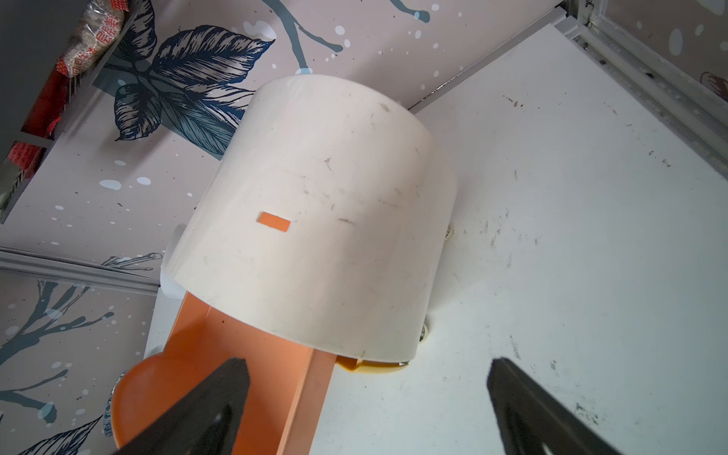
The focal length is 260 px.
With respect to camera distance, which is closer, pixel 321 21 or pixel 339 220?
pixel 339 220

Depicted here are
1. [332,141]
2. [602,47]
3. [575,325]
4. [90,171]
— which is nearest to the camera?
[332,141]

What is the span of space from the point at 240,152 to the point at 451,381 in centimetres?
30.6

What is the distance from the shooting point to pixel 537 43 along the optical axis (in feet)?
1.22

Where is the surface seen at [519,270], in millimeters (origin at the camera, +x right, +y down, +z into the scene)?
(175, 48, 291)

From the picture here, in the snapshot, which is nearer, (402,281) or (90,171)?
(402,281)

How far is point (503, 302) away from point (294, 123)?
0.28 meters

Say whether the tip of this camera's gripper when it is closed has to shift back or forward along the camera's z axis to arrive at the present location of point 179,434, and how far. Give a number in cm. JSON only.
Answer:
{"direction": "back", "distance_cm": 2.8}

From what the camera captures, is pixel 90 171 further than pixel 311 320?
Yes

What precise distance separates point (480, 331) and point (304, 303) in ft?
0.75

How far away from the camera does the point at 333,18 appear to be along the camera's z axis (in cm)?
38.4

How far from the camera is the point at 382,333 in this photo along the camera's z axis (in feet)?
0.58

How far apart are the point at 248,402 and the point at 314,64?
0.45 metres

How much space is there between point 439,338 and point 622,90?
1.127 feet

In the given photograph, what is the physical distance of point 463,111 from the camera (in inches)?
15.89

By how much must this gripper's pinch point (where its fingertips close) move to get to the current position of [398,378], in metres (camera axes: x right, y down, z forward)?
(0.041, 0.130, 0.227)

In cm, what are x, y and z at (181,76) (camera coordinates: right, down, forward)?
(-29.2, -22.0, 40.5)

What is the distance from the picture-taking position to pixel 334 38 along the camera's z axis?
0.41 m

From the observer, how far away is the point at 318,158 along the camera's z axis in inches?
6.70

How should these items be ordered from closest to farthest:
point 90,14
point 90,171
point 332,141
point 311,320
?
point 311,320 < point 332,141 < point 90,14 < point 90,171

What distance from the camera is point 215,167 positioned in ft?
1.81

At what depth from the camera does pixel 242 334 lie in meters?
0.24

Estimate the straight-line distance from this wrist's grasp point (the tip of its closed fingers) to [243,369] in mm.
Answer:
46

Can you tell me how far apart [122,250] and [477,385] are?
0.88m

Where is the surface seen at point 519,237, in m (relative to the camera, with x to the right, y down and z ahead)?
(0.182, 0.015, 0.302)

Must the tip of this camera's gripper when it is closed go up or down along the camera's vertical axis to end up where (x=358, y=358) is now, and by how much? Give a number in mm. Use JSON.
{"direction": "down", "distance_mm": 30}

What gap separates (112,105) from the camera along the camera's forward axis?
1.368 ft
